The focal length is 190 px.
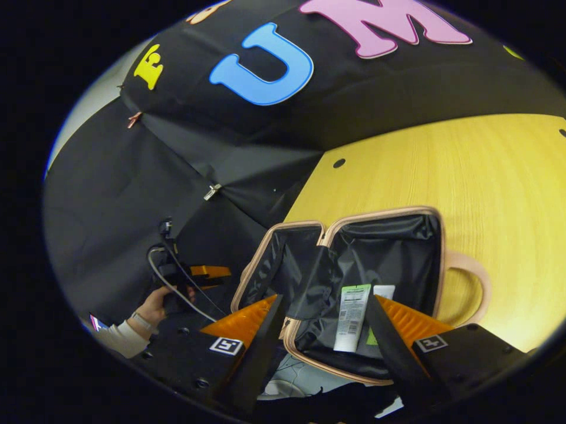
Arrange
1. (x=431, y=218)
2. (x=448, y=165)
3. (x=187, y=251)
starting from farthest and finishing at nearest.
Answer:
1. (x=187, y=251)
2. (x=448, y=165)
3. (x=431, y=218)

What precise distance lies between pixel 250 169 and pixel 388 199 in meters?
0.617

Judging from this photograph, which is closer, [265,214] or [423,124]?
[423,124]

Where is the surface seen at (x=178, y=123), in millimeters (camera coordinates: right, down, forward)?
(-511, -458, 695)

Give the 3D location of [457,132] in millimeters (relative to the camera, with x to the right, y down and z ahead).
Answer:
(498, -285, 332)

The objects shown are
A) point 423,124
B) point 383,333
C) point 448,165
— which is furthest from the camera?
point 423,124

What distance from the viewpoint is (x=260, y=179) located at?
86.6 cm

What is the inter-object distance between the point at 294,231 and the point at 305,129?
438 millimetres

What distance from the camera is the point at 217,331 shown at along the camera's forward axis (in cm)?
8.8

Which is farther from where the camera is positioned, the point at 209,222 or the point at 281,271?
the point at 209,222

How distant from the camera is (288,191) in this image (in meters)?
0.910

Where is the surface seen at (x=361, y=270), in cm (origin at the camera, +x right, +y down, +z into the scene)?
(15.0, 13.1, 32.9)

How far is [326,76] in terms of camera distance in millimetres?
400

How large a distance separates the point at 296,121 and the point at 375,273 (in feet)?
2.010

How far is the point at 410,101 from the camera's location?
1.218ft

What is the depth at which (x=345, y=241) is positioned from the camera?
40.1 centimetres

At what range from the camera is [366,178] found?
539mm

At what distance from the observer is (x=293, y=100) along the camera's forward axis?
529mm

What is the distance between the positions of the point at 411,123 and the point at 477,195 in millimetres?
380

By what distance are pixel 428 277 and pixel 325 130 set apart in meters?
0.629

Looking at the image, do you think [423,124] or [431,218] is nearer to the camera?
[431,218]

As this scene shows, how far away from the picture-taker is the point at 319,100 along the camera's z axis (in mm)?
498

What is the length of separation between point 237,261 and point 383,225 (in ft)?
2.535
